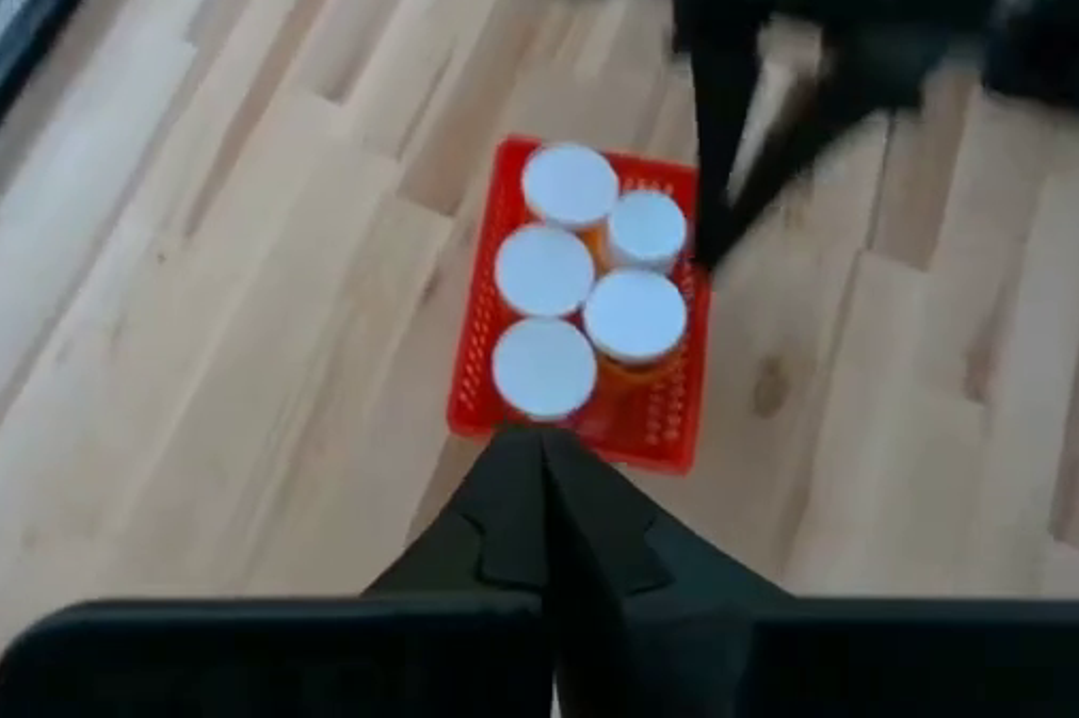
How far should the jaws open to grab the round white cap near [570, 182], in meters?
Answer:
0.045
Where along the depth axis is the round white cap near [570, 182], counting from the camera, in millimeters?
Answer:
330
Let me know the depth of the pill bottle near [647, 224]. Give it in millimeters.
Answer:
321
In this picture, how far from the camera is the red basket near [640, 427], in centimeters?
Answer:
31.8
